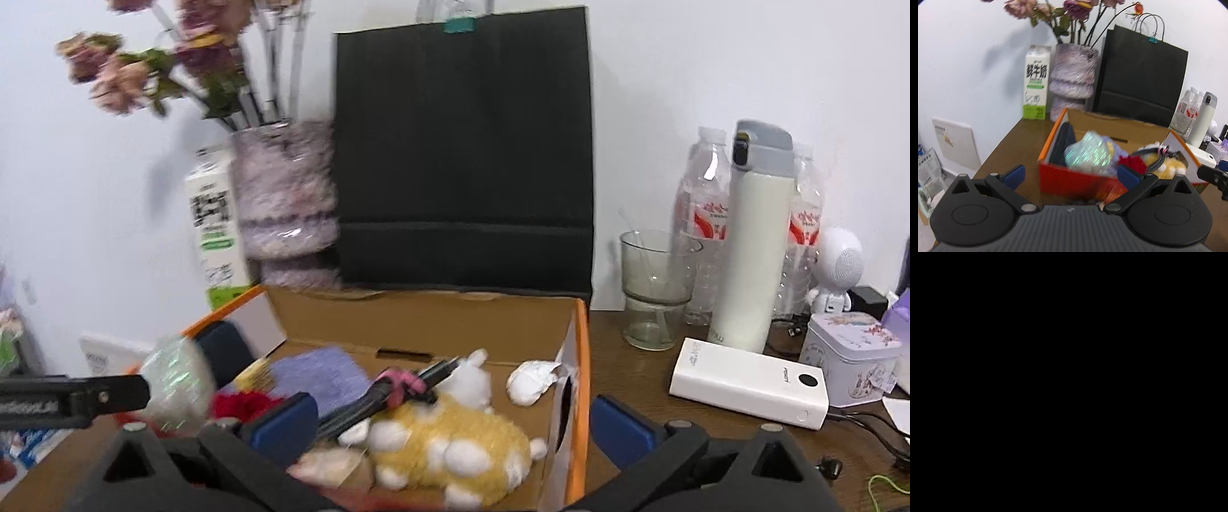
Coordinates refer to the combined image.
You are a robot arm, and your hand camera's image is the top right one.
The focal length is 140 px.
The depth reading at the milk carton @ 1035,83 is 402 millimetres.
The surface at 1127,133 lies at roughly 394 millimetres from the camera.
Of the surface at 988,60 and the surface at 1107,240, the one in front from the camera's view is the surface at 1107,240.
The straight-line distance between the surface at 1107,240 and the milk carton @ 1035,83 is 420 millimetres.
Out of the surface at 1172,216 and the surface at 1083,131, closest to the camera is the surface at 1172,216.
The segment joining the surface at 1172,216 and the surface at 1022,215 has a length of 67 millimetres.
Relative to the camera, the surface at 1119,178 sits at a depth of 130 millimetres.
